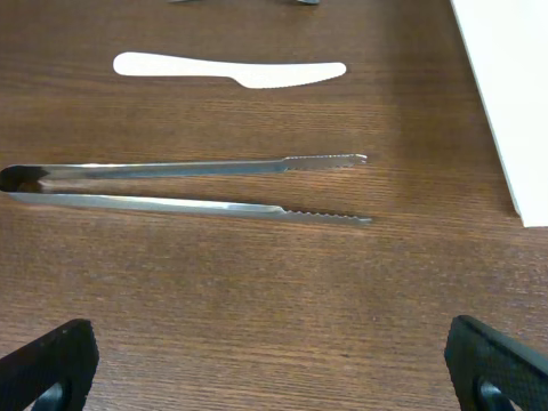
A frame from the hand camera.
Would a 300 mm advance of the TCP along its approach vector fall short of the pale plastic knife at pixel (258,75)?
No.
The gripper should point straight at the pale plastic knife at pixel (258,75). How far must it move in each in-plane direction? Reply in plain English.
Getting the TCP in line with the pale plastic knife at pixel (258,75) takes 11 mm left and 39 mm up.
